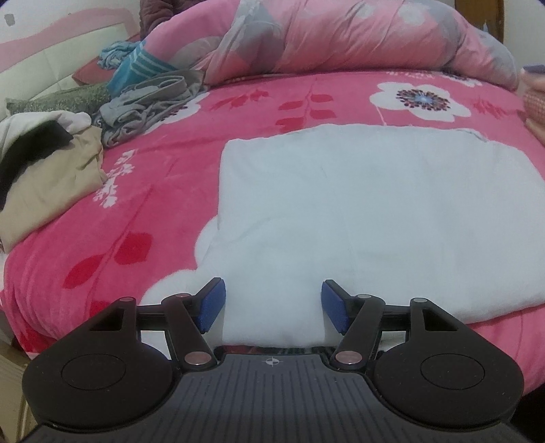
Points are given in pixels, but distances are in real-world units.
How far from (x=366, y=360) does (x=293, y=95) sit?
0.527m

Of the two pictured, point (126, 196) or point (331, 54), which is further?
point (331, 54)

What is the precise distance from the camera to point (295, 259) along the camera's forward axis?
18.3 cm

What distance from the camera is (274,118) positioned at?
0.411 metres

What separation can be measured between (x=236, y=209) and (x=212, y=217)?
0.027 metres

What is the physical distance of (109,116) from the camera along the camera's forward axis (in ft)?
1.422

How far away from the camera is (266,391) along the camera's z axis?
50 mm

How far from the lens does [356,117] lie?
1.280 ft

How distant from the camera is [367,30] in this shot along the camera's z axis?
486mm

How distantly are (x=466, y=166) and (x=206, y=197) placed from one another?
1.007 ft

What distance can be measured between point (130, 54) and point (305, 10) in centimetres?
50.3

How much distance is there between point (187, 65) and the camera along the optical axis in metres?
0.567

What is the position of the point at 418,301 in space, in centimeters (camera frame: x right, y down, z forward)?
(5.6, 2.9, 8.4)

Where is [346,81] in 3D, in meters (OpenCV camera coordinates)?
(0.172, -0.341, 0.522)

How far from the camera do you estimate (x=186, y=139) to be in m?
0.384

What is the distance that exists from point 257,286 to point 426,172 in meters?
0.213

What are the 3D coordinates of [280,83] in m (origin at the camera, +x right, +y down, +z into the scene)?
(0.015, -0.339, 0.550)

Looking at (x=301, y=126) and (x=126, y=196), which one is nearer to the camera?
(x=126, y=196)

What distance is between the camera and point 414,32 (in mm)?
474

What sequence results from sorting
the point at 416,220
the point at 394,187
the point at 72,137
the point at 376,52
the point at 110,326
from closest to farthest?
the point at 110,326 → the point at 416,220 → the point at 394,187 → the point at 72,137 → the point at 376,52

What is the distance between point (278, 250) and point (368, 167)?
0.142 m

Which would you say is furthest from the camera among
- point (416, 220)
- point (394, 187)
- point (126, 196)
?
point (126, 196)

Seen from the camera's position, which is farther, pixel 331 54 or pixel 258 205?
pixel 331 54
